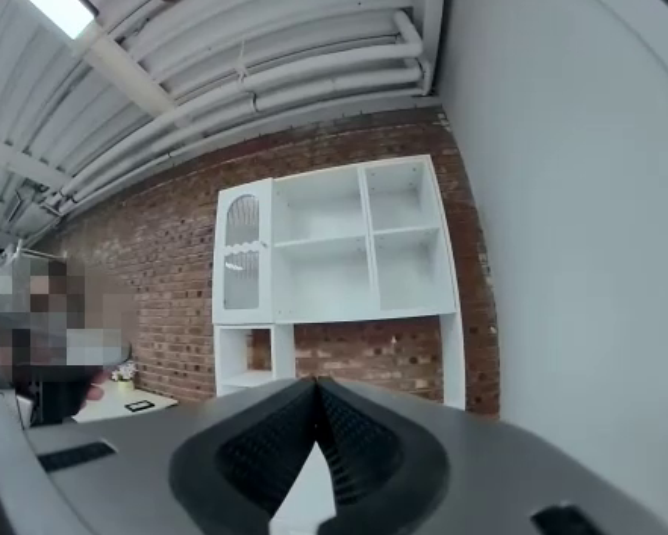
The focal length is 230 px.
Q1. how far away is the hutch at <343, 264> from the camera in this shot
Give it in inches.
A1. The hutch at <343, 264> sits about 42.7 inches away.

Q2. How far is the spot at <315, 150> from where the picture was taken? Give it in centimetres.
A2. 135.1 centimetres, roughly.

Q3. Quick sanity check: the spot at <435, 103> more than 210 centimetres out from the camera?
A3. No

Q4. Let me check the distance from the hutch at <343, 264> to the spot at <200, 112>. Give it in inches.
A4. The distance is about 53.1 inches.

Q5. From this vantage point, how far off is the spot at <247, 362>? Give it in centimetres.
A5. 114.5 centimetres.

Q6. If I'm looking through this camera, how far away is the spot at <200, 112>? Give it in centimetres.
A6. Depth: 119.3 centimetres.

